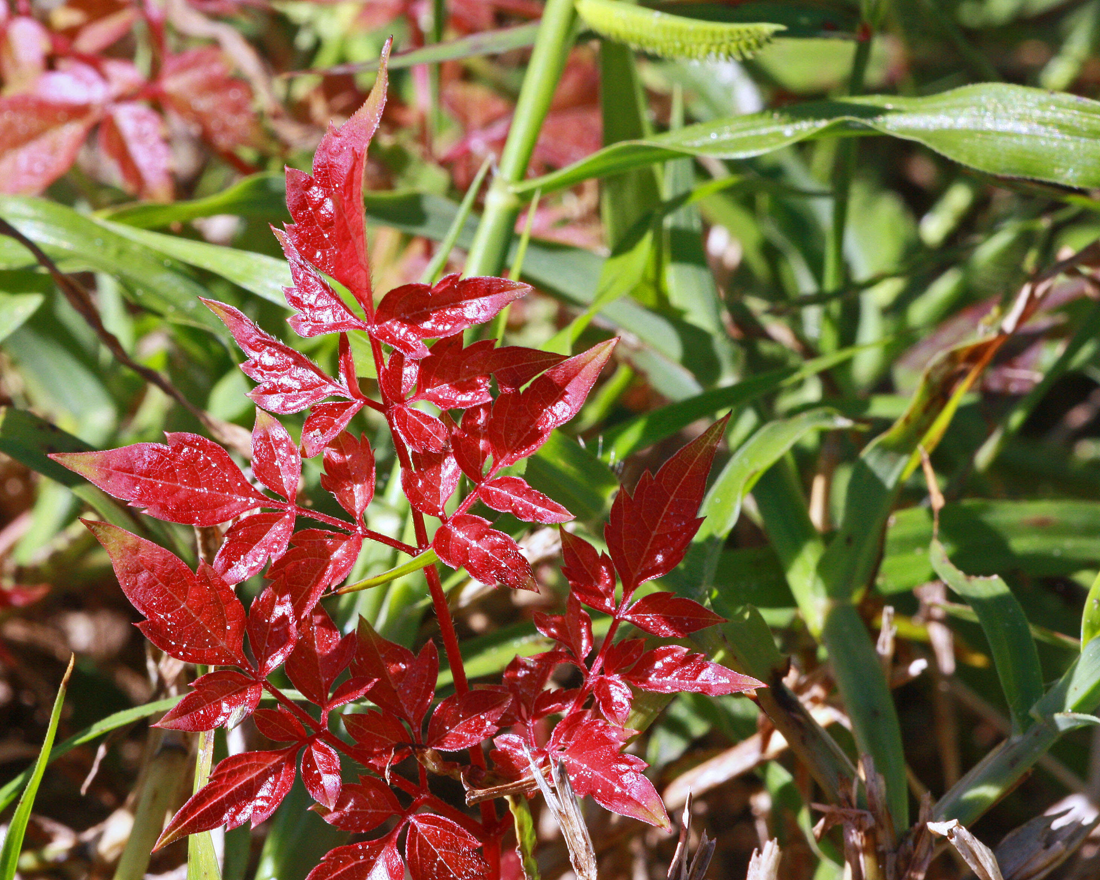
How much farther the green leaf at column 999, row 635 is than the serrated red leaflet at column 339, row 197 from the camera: 0.05 m.
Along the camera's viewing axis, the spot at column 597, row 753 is 0.19 m out.
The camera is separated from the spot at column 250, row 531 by 0.19 m.
